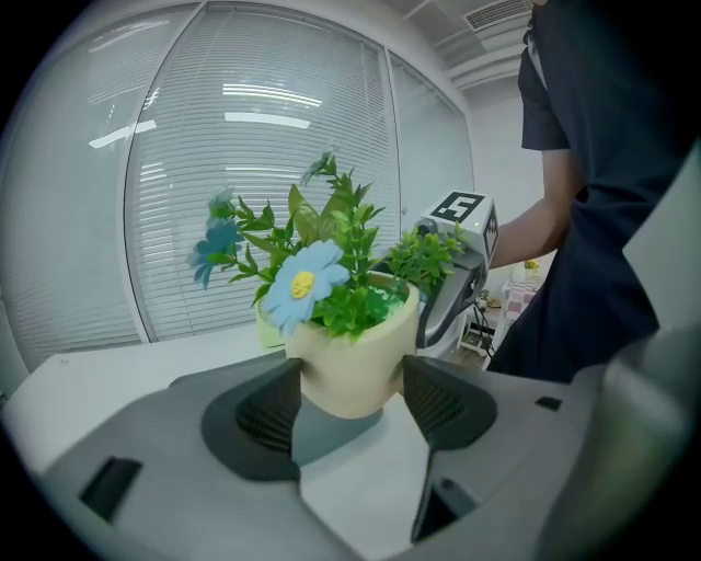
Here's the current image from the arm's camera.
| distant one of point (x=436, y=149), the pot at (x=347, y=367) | point (x=436, y=149) |
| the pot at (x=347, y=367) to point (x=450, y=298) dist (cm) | 10.1 |
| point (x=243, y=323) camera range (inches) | 18.4 |
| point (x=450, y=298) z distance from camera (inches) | 4.9 |
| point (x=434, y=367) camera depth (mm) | 66 |
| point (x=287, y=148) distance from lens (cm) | 42.9 |
